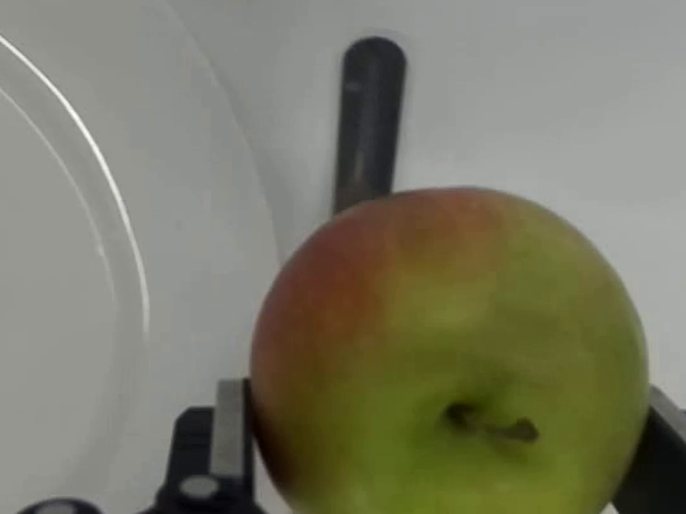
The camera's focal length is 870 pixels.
**Question:** What's the distance between the apple at (451, 373) and the point at (253, 224) in centimeters? Just the number.
**Answer:** 9.8

**Question:** How far is the apple at (451, 373) from me, looking through this camera in centimeters? Just the number.
**Answer:** 13.5

**Question:** How much distance separates the camera from the point at (253, 224) in centimeters? Just the number.
**Answer:** 22.1

**Question:** Give me the range from the camera to the point at (113, 319). Answer in centimeters. Just the number.
**Answer:** 23.6

**Question:** In terms of depth, which comes first from the camera: the point at (449, 272) or the point at (55, 279)?
**Answer:** point at (449, 272)

**Question:** Report the depth value at the point at (171, 136). Answer in centimeters. Just the number.
**Answer:** 21.7

